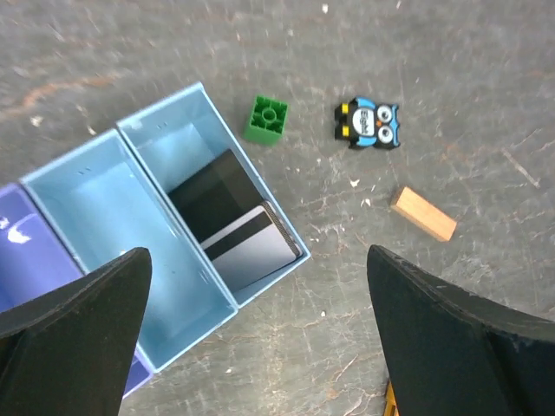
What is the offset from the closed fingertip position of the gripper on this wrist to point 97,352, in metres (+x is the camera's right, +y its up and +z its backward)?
(-0.040, -0.020, 0.051)

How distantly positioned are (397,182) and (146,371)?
1.026ft

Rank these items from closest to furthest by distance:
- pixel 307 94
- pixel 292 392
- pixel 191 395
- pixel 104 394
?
pixel 104 394, pixel 191 395, pixel 292 392, pixel 307 94

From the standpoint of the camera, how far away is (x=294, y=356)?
364 mm

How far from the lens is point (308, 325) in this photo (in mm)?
372

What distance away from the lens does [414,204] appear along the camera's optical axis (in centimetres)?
40.7

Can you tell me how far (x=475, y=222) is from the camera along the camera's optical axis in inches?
17.51

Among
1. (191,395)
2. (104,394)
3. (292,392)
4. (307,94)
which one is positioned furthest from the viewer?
(307,94)

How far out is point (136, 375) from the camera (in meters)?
0.267

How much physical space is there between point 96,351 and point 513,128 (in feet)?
1.751

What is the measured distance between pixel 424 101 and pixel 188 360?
1.253ft

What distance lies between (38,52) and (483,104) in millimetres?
494

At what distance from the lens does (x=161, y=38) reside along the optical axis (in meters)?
0.368

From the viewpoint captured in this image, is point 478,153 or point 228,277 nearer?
point 228,277

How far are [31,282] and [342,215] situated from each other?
0.970 feet

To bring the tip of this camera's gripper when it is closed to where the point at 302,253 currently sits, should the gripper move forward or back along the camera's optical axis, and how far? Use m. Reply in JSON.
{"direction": "forward", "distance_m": 0.161}

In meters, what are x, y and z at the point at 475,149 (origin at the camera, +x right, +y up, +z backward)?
(0.238, 0.070, -0.459)

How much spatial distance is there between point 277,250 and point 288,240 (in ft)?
0.042

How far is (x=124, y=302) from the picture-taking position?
0.116 metres

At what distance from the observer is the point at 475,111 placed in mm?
467

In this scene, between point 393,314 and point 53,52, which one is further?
point 53,52

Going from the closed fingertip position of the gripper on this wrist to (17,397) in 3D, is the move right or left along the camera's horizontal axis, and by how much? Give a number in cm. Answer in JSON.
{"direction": "left", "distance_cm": 3.9}

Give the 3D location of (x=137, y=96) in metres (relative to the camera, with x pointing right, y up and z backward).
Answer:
(-0.135, 0.107, -0.354)

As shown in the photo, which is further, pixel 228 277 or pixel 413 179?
pixel 413 179

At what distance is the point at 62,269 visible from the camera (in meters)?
0.314

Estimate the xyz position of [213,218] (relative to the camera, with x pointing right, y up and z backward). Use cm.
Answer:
(-5.6, -1.0, -32.8)

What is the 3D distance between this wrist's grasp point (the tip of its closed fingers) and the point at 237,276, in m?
0.190
